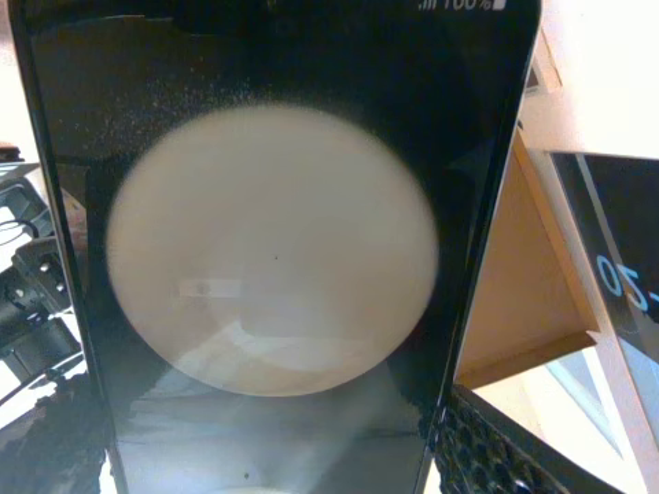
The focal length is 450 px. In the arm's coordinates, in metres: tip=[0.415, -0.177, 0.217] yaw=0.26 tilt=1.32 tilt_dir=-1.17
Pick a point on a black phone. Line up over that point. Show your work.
Black phone: pixel (407, 67)
Going straight down, the gripper lands at: (273, 405)
Offset right in the image ≈ 0.048 m
Offset up in the image ≈ 0.019 m
Image right, in the arm's axes = (cos(yaw), sin(yaw)) = (cos(0.26), sin(0.26)) = (0.966, 0.257)
Image up, in the arm's axes = (-sin(yaw), cos(yaw)) = (-0.257, 0.966)
Move = offset right · image right + offset up · image up = 0.048 · (0.966, 0.257) + 0.019 · (-0.257, 0.966) = (0.041, 0.031) m
Target = tip + move = (0.415, -0.177) + (0.041, 0.031) = (0.456, -0.146) m
Distance to move = √(0.041² + 0.031²) = 0.051 m
Lined up before the move (within 0.02 m)? 0.051 ≥ 0.02, so no
